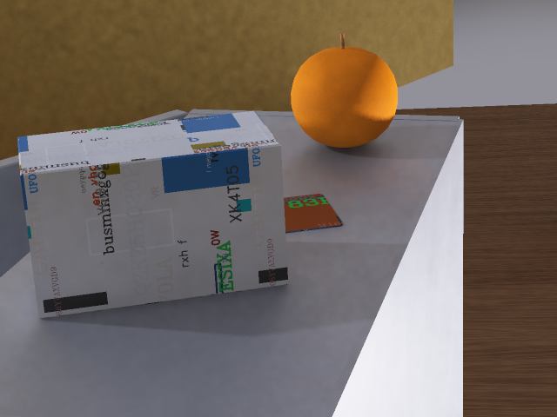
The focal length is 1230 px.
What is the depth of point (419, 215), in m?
0.70
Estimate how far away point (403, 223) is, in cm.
68.7
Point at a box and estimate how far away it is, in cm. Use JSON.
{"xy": [153, 212], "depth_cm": 58.8}
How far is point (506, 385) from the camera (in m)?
3.09
